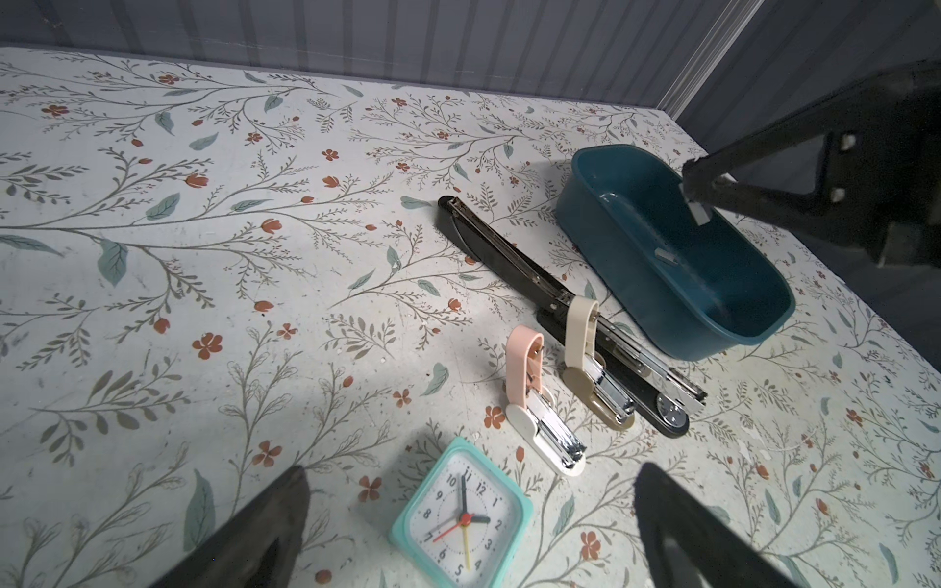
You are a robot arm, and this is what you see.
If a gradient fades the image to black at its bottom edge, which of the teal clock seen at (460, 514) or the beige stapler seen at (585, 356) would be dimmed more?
The teal clock

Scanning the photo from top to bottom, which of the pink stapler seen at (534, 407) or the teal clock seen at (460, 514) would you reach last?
The teal clock

